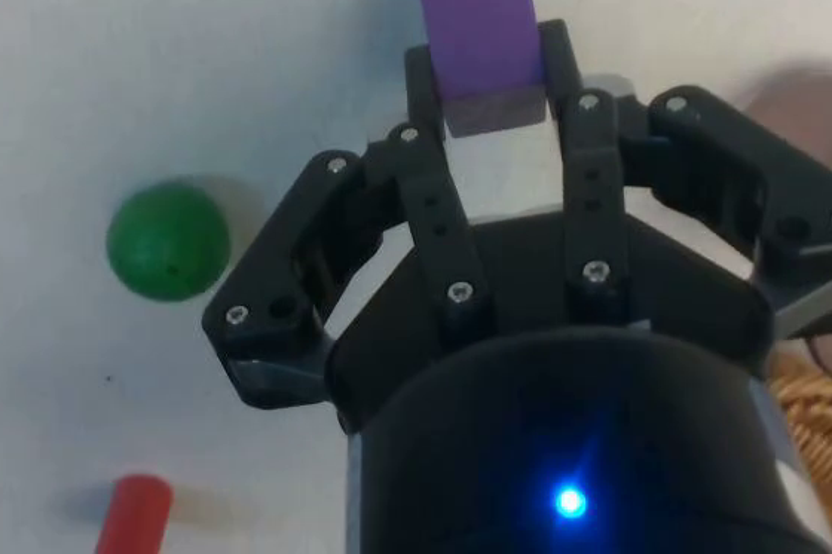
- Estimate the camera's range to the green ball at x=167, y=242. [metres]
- About 0.311 m from the camera.
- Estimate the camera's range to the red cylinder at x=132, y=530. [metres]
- About 0.412 m from the camera.
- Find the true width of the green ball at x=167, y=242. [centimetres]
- It's about 4.2 cm across.
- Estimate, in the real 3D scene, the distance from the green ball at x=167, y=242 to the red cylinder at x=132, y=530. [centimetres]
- Close to 17.2 cm.
